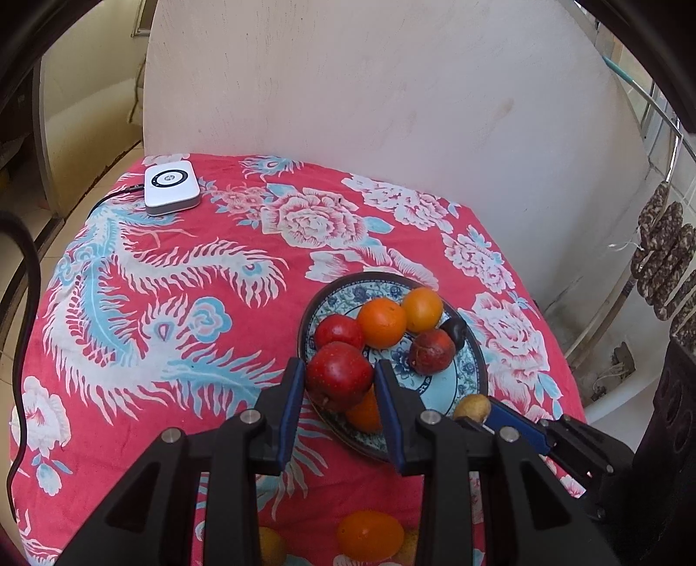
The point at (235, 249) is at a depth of 21.0 cm.
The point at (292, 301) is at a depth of 19.4 cm.
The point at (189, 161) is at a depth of 25.7 cm.
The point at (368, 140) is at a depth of 32.7 cm.
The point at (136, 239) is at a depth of 18.3 cm.
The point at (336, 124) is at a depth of 30.2 cm.
